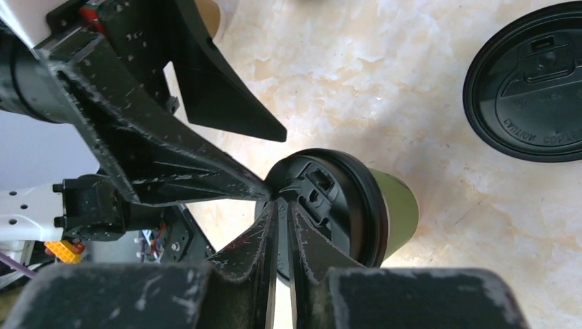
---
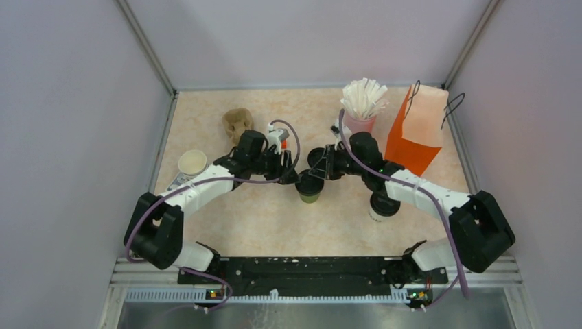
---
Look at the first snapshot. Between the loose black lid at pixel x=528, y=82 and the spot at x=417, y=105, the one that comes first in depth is the loose black lid at pixel x=528, y=82.
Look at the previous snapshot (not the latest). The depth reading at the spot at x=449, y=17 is 237 millimetres.
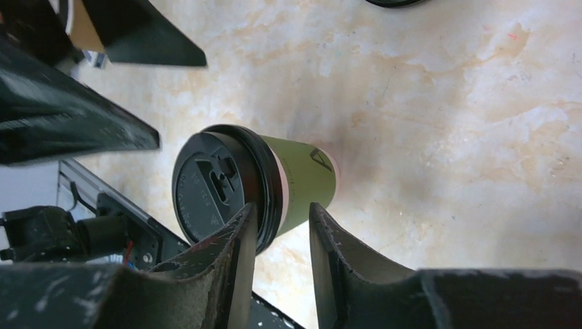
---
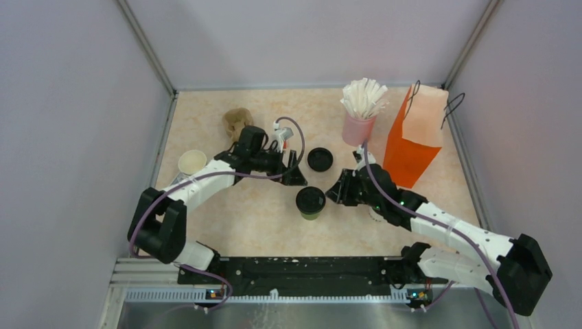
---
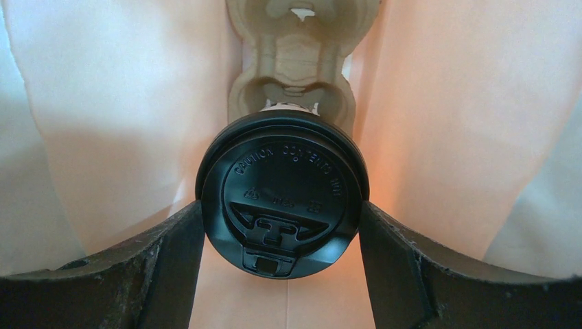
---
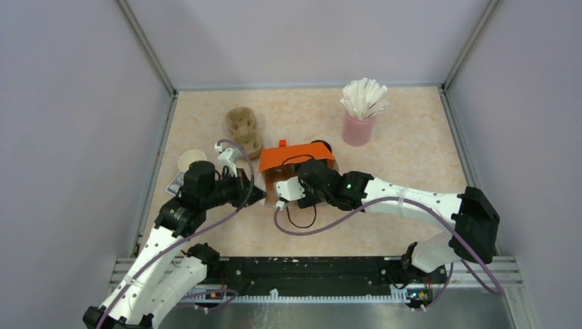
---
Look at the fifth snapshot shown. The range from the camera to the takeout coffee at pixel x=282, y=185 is 131 millimetres.
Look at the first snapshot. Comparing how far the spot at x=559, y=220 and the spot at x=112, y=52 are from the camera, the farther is the spot at x=559, y=220.
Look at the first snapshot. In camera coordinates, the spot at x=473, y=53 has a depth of 224 millimetres.
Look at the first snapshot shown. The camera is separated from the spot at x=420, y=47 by 251 millimetres.
